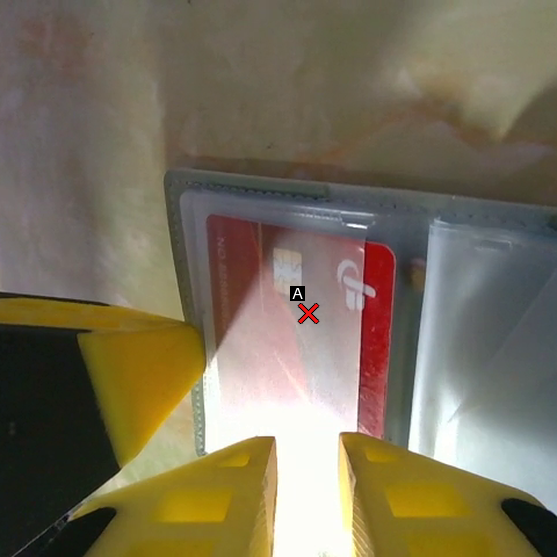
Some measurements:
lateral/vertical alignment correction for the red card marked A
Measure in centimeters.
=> In the wrist camera view, aligning the jaws with the red card marked A takes a move of 0.0 cm right and 2.2 cm up.
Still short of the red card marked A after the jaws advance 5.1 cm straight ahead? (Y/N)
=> N
